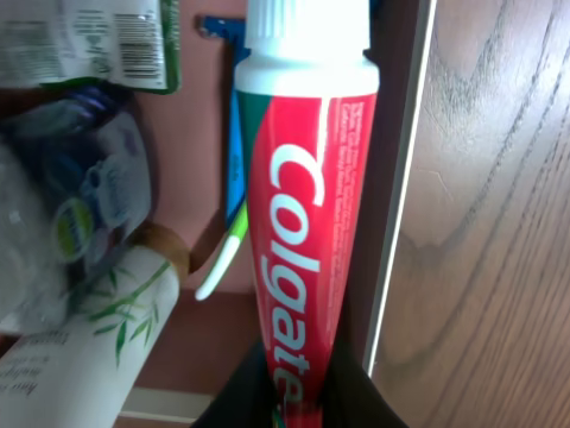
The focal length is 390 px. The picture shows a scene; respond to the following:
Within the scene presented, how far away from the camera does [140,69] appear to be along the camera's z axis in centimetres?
16.6

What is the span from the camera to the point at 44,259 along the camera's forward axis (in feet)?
0.425

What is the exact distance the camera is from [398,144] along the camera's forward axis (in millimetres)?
114

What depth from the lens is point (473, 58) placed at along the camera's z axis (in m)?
0.180

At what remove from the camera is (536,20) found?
171mm

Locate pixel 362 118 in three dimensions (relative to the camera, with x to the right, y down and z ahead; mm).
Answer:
(11, -13, 53)

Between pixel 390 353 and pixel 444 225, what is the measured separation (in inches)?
4.06

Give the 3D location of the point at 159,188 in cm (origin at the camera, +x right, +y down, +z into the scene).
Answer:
(-7.2, -1.5, 22.2)

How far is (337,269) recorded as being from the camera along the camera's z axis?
0.205ft

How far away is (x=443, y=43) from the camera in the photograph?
178mm

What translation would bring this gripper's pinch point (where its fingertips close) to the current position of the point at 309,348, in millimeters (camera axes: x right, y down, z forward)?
(4, -10, -27)

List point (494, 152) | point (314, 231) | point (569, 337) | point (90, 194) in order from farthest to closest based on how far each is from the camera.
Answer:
point (569, 337), point (494, 152), point (90, 194), point (314, 231)

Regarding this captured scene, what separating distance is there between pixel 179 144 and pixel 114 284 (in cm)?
8.0

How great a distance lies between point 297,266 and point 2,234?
0.104 m

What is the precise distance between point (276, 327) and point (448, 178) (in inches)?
6.70

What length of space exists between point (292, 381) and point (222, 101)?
0.157 metres

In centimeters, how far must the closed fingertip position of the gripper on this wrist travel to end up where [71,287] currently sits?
9.6

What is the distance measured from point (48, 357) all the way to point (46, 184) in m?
0.065

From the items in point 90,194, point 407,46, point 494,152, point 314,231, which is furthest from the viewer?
point 494,152

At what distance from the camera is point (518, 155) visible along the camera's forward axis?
0.649 ft

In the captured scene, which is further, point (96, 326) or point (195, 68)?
point (195, 68)

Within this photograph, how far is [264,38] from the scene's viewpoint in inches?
2.00

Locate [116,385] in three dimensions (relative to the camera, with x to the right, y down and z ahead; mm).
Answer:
(-66, 68, 152)

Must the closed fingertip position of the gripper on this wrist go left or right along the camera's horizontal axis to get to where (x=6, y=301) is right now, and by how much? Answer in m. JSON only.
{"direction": "left", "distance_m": 0.087}

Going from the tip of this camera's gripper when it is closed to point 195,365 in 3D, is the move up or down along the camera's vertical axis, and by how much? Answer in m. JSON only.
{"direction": "down", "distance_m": 0.044}

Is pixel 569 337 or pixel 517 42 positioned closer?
pixel 517 42
